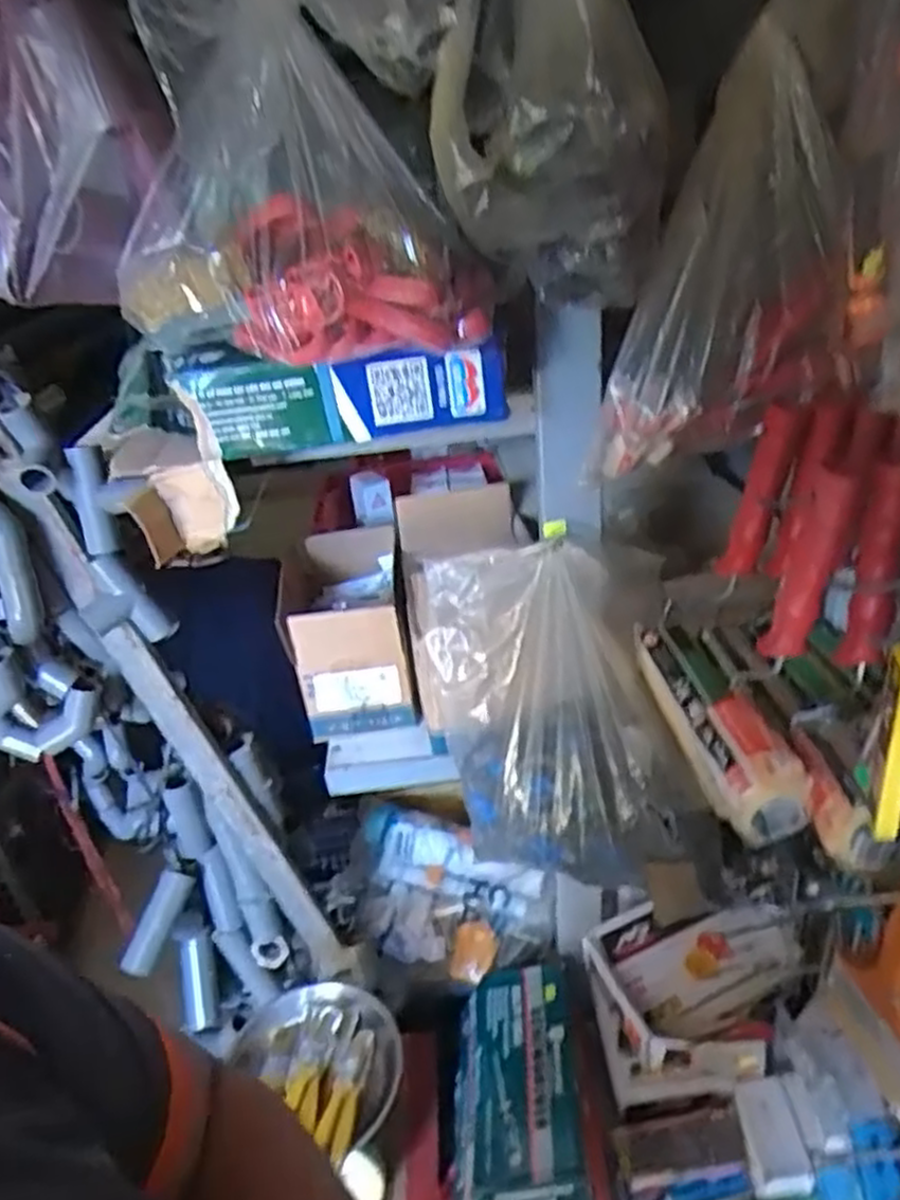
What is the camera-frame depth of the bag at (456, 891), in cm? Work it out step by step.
Edge pixels: (363, 904), (554, 904)
Real span parallel to the image plane ≈ 28.7 cm
Apparent span = 554 - 363 = 191 px
Focal length ≈ 800 px
Distance = focal length · real span / apparent span = 800 · 28.7 / 191 = 120.2 cm
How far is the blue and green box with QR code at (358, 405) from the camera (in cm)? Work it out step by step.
Edge pixels: (170, 377), (504, 368)
Real span parallel to the image plane ≈ 26.9 cm
Apparent span = √((504 - 170)² + (377 - 368)²) = 334 px
Distance = focal length · real span / apparent span = 800 · 26.9 / 334 = 64.4 cm
